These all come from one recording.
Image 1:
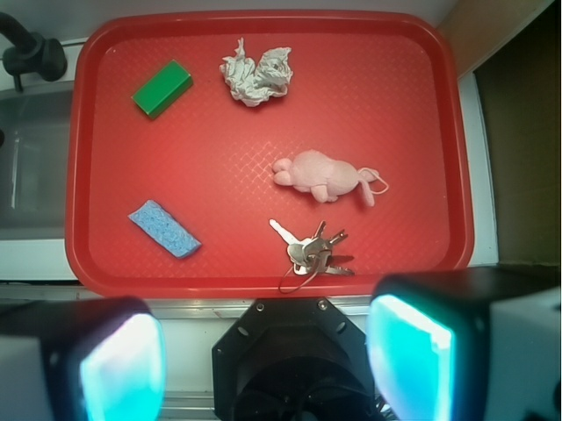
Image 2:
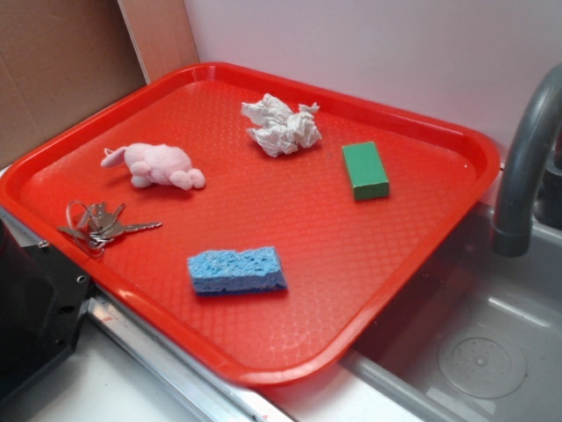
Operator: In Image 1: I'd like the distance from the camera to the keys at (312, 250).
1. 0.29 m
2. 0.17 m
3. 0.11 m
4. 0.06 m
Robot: 1
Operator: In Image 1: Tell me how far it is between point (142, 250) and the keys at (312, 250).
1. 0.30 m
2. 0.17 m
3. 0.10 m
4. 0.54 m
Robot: 2
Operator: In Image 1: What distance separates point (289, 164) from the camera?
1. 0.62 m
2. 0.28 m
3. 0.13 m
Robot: 2
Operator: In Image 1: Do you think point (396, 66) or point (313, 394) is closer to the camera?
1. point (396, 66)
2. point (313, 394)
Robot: 2
